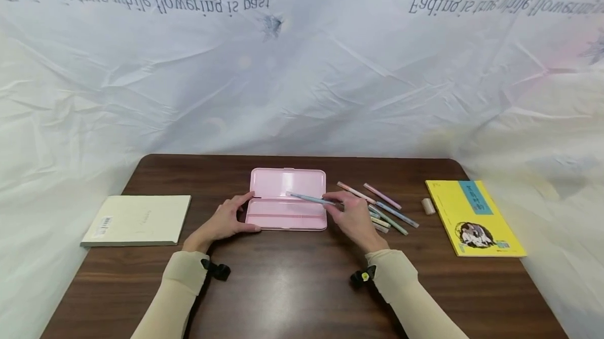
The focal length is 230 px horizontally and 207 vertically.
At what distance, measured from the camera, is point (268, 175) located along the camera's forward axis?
0.62 m

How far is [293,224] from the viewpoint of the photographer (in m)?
0.57

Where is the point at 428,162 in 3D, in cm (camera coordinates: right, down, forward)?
(41.9, -2.8, 78.6)

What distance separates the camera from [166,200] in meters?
0.61

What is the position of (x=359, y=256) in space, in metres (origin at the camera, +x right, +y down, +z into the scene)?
(0.133, 0.224, 0.544)

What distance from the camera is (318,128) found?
25.10 inches

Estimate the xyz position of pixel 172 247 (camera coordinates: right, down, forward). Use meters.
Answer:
(-0.299, 0.199, 0.535)

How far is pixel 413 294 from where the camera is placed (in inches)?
15.62

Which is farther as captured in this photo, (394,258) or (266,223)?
(266,223)

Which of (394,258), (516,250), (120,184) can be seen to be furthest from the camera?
(120,184)

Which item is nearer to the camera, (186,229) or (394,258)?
(394,258)

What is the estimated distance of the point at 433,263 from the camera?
1.759ft

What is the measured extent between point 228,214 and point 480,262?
0.60 m

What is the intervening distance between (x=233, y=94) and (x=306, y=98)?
0.560 ft

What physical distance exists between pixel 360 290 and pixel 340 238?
129 millimetres

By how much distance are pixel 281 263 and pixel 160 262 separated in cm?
26.3

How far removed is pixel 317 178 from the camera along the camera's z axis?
0.62 m

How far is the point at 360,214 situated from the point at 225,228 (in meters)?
0.29

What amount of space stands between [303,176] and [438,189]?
38.8 cm

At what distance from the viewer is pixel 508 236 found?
0.58 metres

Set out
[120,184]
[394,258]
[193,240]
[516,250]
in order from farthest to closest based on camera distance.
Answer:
[120,184] → [516,250] → [193,240] → [394,258]

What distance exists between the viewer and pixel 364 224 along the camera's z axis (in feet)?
1.52

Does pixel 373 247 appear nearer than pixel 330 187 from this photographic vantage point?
Yes
